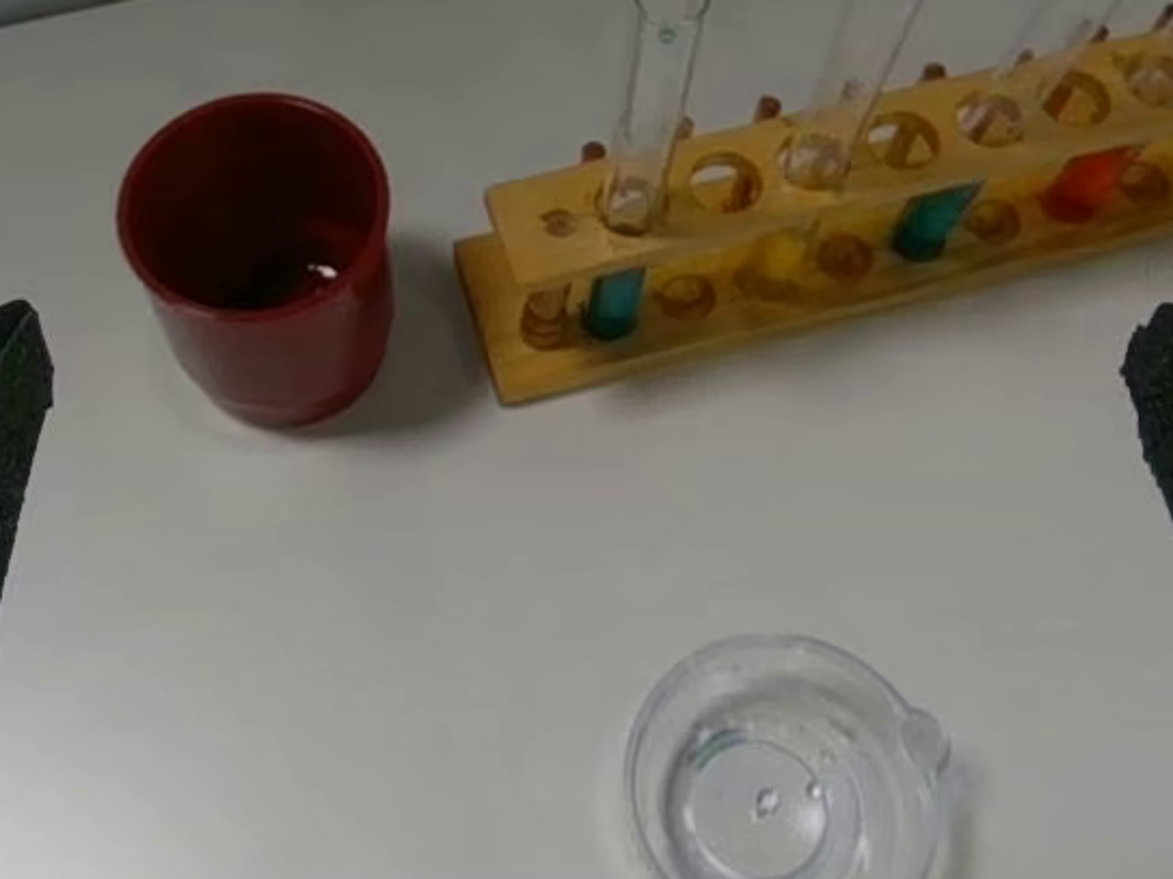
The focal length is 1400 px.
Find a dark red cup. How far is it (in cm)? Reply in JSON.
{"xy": [255, 255], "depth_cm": 49.6}
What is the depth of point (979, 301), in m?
0.506
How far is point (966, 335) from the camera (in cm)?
50.0
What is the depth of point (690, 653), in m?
0.451
